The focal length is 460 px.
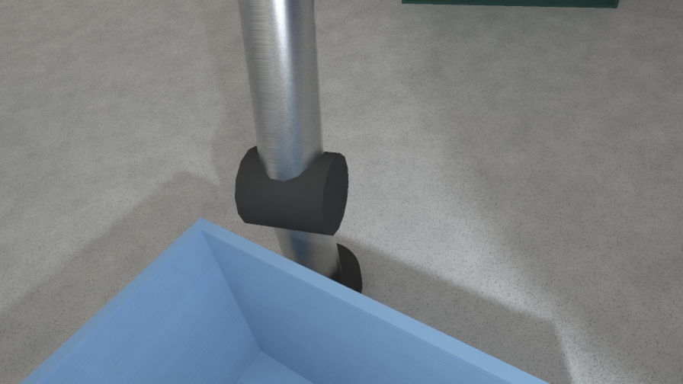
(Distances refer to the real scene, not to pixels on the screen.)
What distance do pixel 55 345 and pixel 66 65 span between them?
886 mm

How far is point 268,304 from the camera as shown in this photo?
1.360 ft

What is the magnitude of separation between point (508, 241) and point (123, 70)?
3.270ft

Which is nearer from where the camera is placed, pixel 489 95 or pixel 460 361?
pixel 460 361

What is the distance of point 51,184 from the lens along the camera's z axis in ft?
2.708

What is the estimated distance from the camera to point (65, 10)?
1.510 m

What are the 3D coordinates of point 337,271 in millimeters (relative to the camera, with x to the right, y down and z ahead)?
(-5, 95, 545)

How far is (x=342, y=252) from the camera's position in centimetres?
58.8

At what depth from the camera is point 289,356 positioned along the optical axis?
0.485m

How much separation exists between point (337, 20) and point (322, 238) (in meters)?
0.864

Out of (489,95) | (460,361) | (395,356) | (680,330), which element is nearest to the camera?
(460,361)

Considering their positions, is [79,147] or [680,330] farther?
[79,147]

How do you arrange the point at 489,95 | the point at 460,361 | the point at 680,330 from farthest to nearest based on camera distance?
the point at 489,95, the point at 680,330, the point at 460,361

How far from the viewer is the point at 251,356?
1.718ft

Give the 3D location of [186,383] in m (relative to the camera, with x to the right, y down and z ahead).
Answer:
(-0.149, 0.184, 0.437)

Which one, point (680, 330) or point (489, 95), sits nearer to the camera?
point (680, 330)

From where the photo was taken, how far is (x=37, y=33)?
1.388m

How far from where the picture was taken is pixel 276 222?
45.1 cm

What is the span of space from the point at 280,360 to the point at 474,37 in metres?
0.842

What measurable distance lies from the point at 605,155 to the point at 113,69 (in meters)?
1.103

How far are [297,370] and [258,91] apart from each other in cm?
30.6

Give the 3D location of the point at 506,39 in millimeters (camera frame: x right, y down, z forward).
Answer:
(369, -341, 1016)

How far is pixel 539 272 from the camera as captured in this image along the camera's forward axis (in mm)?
573
